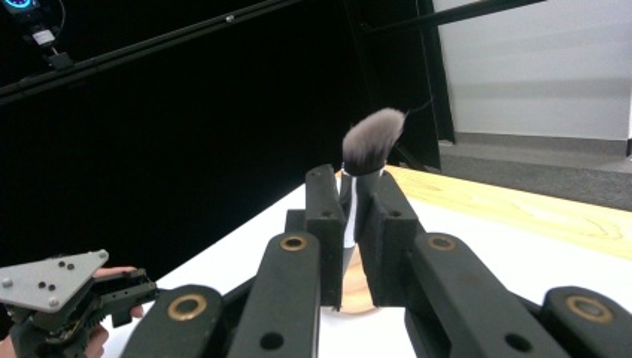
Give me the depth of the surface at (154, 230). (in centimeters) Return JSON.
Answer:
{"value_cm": 118}
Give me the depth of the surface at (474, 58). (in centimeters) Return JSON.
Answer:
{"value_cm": 160}
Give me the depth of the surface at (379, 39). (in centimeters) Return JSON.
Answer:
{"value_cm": 134}
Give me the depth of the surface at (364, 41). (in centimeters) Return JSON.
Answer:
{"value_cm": 136}
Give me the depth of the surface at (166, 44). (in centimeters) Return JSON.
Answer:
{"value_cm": 105}
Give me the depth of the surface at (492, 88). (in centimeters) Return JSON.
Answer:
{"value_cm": 162}
